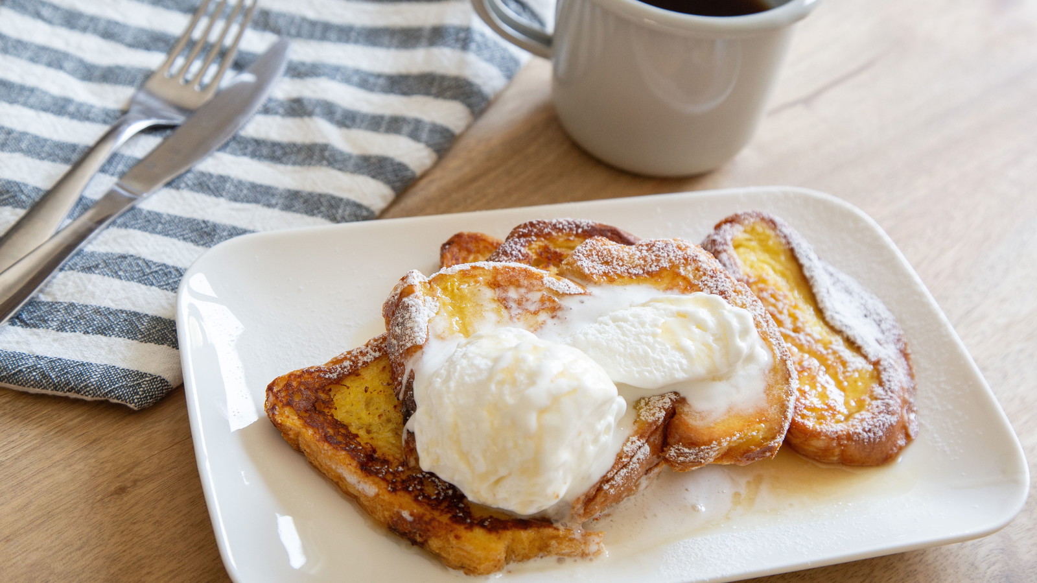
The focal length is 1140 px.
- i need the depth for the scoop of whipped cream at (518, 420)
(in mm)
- Looks like 297 millimeters.
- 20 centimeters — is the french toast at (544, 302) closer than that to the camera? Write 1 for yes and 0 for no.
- 0
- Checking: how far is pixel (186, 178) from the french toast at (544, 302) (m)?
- Roughly 0.164 meters.
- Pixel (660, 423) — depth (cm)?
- Depth: 32.7 centimeters.
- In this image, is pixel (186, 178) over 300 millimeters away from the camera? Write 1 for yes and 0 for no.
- 1
